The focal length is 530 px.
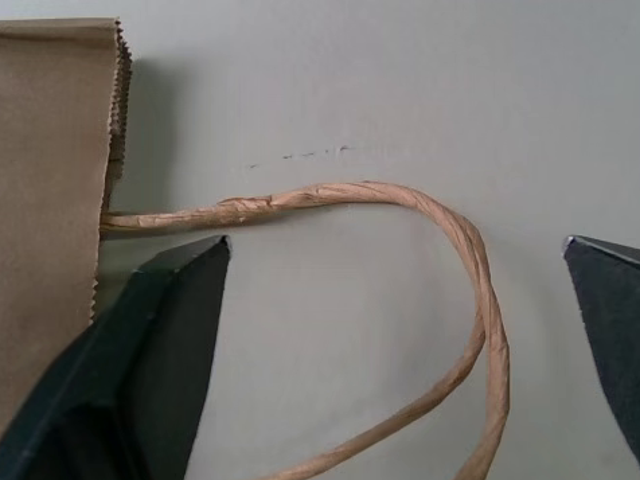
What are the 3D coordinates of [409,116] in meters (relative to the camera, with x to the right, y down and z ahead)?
(0.027, -0.037, 0.156)

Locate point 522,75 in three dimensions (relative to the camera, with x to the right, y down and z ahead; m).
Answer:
(0.063, -0.051, 0.160)

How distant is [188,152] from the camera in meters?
0.153

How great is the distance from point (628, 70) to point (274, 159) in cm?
11.4

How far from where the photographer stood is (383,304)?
13.2 cm

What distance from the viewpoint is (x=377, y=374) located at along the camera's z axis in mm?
124

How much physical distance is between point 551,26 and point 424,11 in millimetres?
42

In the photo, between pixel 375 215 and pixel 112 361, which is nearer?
pixel 112 361

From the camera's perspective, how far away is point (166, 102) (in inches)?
6.32

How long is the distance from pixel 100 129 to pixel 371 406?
0.336 feet

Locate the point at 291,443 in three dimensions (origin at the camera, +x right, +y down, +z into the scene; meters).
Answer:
(-0.006, 0.045, 0.118)

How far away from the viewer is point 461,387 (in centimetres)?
12.0

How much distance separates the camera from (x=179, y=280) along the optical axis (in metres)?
0.079

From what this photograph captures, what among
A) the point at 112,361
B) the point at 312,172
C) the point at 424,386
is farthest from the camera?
the point at 312,172

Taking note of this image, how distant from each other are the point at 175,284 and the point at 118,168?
8.5cm

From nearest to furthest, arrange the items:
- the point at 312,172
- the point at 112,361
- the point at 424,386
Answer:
the point at 112,361 → the point at 424,386 → the point at 312,172

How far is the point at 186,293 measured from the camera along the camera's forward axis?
0.266 ft

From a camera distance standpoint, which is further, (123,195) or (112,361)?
(123,195)

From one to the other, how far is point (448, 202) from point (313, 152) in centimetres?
4.0

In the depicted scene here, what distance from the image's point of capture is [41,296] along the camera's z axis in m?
0.130

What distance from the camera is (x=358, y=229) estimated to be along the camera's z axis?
14.1 cm

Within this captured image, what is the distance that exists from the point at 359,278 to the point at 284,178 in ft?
0.118
